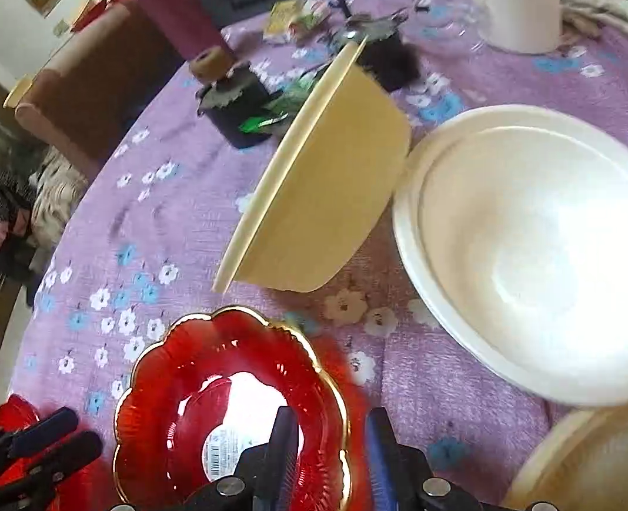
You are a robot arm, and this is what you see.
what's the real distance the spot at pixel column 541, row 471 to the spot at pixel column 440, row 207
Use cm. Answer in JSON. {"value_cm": 11.6}
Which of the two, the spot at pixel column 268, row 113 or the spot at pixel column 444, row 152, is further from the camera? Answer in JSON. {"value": "spot at pixel column 268, row 113"}
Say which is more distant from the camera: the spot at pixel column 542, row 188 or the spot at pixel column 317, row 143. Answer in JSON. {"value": "spot at pixel column 542, row 188"}
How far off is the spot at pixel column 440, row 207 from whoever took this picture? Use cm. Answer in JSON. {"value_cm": 15.5}
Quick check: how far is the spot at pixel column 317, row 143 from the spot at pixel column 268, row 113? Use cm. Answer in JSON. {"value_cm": 20.2}
